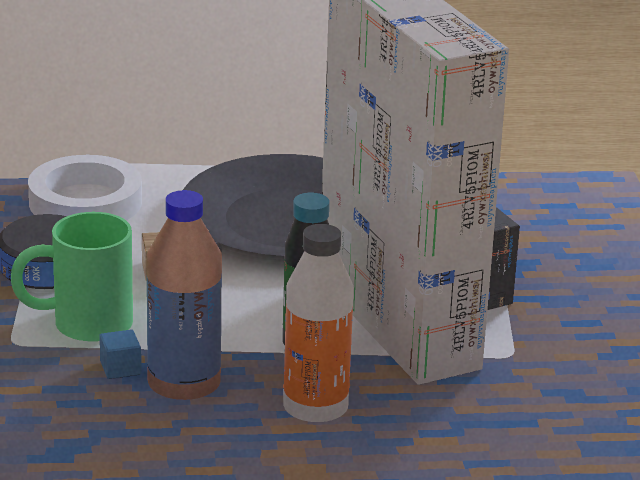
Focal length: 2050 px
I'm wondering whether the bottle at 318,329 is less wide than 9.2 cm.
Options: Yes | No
Yes

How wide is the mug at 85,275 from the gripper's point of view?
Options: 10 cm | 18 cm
10 cm

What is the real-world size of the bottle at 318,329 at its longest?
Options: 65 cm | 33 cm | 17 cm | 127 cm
17 cm

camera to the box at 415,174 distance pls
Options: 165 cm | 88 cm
165 cm

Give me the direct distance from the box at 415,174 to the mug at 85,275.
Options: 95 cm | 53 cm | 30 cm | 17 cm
30 cm

